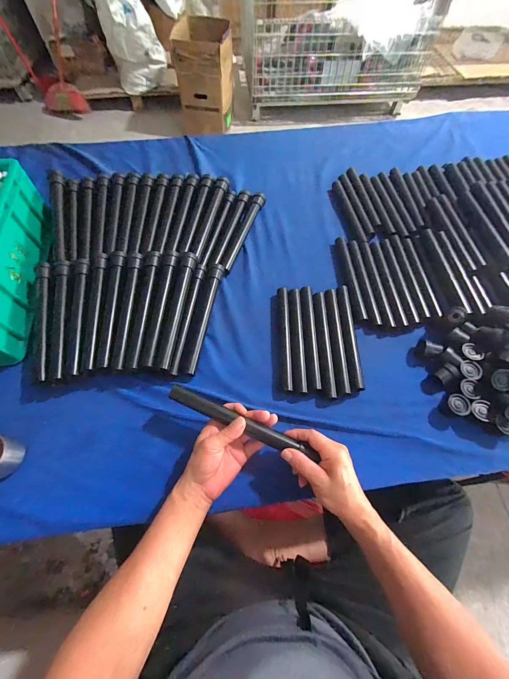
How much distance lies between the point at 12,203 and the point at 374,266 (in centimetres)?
73.3

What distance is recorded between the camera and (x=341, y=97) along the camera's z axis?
1.850 m

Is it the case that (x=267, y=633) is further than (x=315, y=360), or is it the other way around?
(x=315, y=360)

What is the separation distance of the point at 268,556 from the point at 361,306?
50.2cm

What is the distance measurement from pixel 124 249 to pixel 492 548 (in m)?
1.427

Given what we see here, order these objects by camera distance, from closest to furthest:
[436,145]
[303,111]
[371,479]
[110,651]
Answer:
[110,651]
[371,479]
[436,145]
[303,111]

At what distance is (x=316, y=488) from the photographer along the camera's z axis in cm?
38.3

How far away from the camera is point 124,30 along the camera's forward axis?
5.328ft

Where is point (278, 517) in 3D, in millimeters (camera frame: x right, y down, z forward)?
(47, 347, 549)

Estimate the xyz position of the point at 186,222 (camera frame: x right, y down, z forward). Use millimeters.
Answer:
(-153, -263, 630)

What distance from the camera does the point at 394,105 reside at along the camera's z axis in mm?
1905

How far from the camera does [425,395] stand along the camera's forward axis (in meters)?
0.501

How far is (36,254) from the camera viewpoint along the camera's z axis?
59.9cm

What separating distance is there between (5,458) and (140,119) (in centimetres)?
239.4

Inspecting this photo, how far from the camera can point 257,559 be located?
0.509 meters

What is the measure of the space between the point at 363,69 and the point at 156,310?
2.147 metres

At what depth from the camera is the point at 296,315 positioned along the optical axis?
555 mm

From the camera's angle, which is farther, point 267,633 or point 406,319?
point 406,319

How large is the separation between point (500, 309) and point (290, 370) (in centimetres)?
39.7

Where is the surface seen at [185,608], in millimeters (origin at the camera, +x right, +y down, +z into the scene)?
(-110, 427, 446)

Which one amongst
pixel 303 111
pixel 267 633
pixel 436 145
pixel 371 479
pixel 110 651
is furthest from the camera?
pixel 303 111

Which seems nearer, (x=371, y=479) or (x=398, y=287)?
(x=371, y=479)

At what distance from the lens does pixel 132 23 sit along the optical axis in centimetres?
162.3
